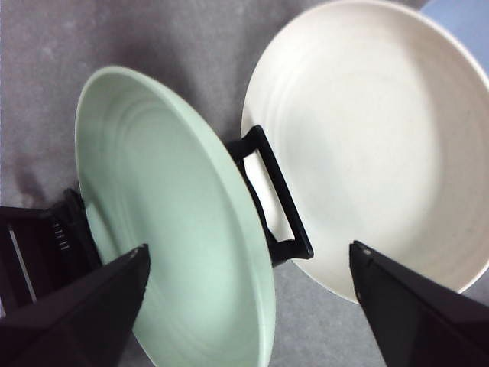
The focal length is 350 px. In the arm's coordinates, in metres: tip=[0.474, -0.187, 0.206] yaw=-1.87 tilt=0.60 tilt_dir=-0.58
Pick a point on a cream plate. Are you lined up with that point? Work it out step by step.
Cream plate: pixel (367, 138)
Where the gripper would land, going straight down: (246, 254)
Error right in the image ≈ 0.099 m
Error up in the image ≈ 0.082 m
Image right, in the arm's axes = (cos(yaw), sin(yaw)) = (cos(-1.87), sin(-1.87)) = (-0.295, -0.956)
Image up, in the arm's axes = (-sin(yaw), cos(yaw)) = (0.956, -0.295)
Move = error right × image right + error up × image up = 0.099 × (-0.295, -0.956) + 0.082 × (0.956, -0.295) = (0.049, -0.119) m
Target = tip + move = (0.474, -0.187) + (0.049, -0.119) = (0.523, -0.306) m
Length of the move = √(0.049² + (-0.119)²) = 0.129 m
Lined up (within 0.02 m)? 0.129 ≥ 0.02, so no
